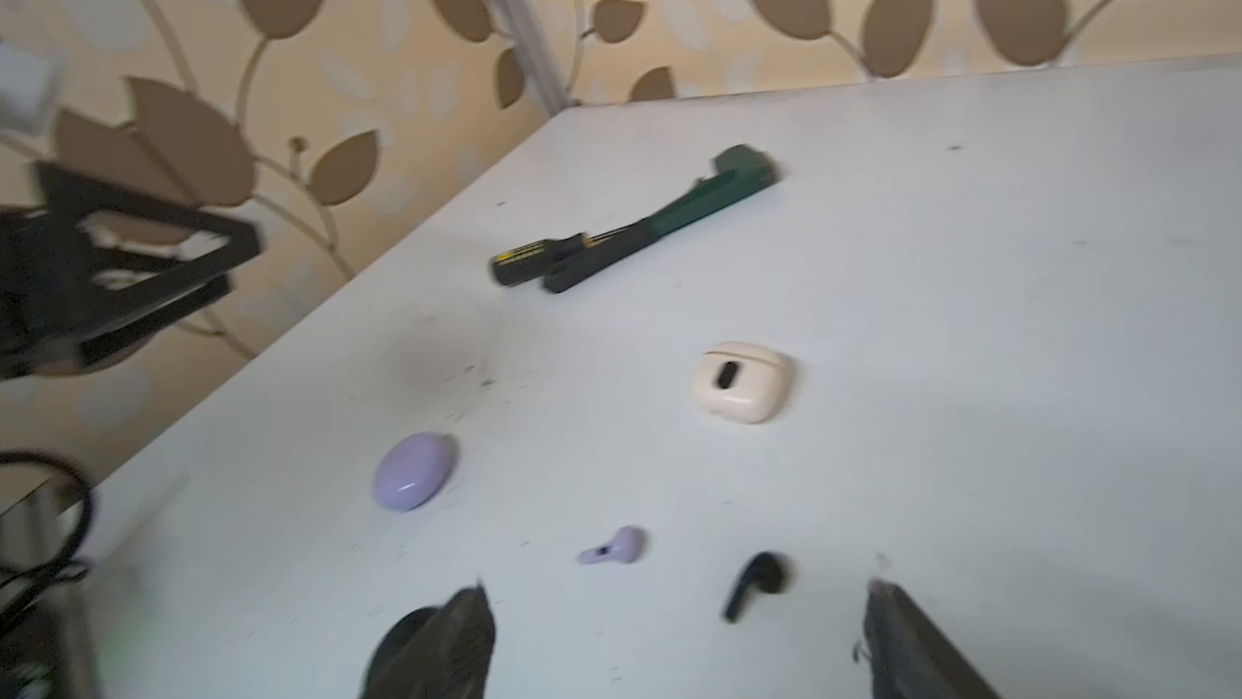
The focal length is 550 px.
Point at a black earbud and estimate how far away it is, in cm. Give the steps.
Location: (762, 576)
Endpoints: (728, 599), (783, 564)
Apparent span = sqrt((783 - 728)^2 + (599 - 564)^2) = 65 px
Actual span ≈ 2.8 cm
Depth = focal length * actual span / apparent span = 550 * 2.8 / 65 = 23.7 cm
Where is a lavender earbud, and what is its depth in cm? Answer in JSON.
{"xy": [621, 549], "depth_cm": 27.0}
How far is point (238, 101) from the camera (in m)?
0.596
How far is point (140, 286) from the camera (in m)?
0.238
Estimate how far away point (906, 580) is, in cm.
22.5
